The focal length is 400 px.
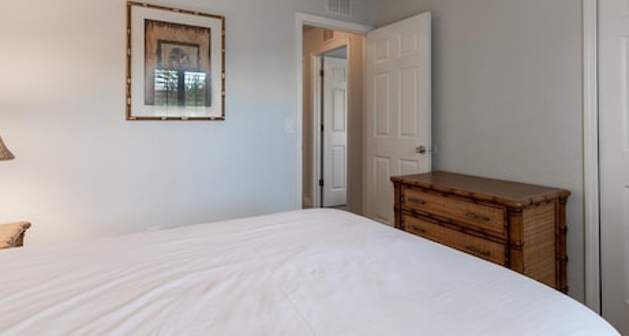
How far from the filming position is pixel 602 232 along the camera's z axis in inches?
88.3

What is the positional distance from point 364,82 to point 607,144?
87.7 inches

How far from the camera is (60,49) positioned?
262 cm

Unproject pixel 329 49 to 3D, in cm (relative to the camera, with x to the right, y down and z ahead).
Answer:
(19, -145, 499)

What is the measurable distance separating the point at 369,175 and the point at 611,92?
212 cm

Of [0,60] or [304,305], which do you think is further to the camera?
[0,60]

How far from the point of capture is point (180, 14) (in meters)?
2.99

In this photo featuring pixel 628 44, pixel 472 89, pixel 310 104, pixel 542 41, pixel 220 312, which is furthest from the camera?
pixel 310 104

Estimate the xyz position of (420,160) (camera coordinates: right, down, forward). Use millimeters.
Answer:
(881, -59, 3273)

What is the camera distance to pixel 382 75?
3.67 meters

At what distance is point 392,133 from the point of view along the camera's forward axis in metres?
3.58

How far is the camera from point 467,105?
302 cm

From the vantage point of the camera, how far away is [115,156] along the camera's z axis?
280cm

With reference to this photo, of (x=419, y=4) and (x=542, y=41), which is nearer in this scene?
(x=542, y=41)

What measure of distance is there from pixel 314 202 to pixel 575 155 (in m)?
3.57

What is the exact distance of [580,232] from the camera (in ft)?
7.69

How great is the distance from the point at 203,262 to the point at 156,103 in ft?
6.50

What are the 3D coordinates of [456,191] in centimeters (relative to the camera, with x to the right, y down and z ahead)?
(89, 15, 246)

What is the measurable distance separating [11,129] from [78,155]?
38cm

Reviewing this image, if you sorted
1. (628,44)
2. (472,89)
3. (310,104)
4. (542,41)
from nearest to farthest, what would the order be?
(628,44), (542,41), (472,89), (310,104)

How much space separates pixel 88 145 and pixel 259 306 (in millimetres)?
2303

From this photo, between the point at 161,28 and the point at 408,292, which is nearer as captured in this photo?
the point at 408,292

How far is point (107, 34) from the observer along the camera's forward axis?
109 inches
